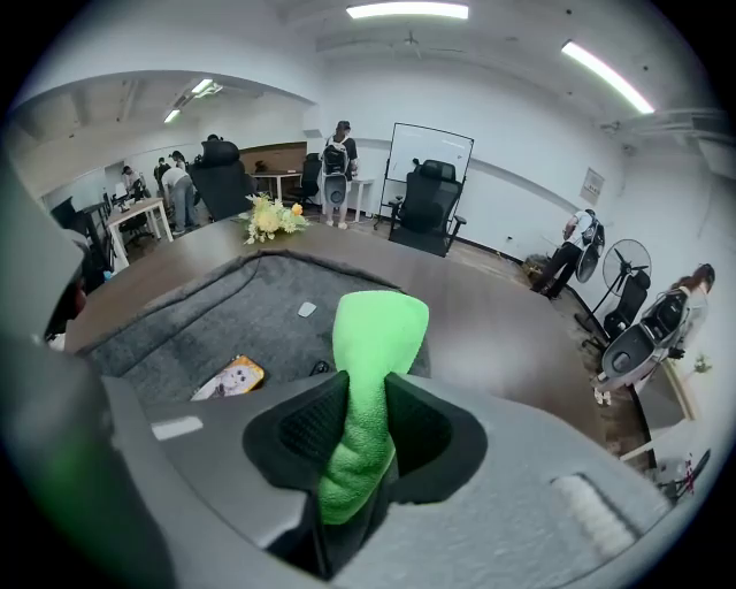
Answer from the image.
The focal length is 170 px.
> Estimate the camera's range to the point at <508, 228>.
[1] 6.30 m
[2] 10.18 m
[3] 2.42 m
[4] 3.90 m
3
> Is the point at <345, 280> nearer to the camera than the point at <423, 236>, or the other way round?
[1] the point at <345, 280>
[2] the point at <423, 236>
1
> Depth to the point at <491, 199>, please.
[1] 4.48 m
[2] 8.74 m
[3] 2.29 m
3
